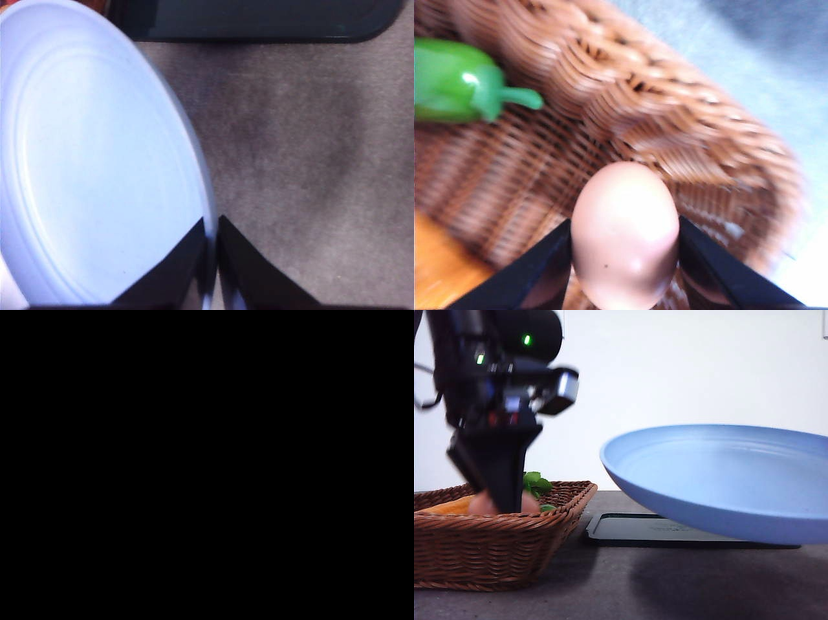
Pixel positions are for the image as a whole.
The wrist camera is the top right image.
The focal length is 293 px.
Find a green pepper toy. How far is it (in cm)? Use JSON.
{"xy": [459, 90], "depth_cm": 10.4}
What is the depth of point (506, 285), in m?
0.073
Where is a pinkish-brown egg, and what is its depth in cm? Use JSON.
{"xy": [624, 233], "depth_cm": 8.8}
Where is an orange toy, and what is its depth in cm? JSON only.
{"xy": [436, 274], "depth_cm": 11.5}
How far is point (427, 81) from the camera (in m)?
0.101
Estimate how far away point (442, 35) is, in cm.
12.9
